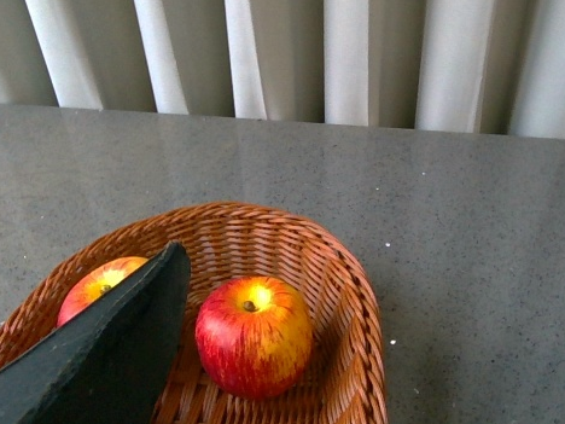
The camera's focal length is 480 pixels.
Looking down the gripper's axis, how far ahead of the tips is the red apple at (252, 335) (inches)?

approx. 4.5 inches

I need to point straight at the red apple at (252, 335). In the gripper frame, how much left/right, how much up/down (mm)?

left 58 millimetres and down 161 millimetres

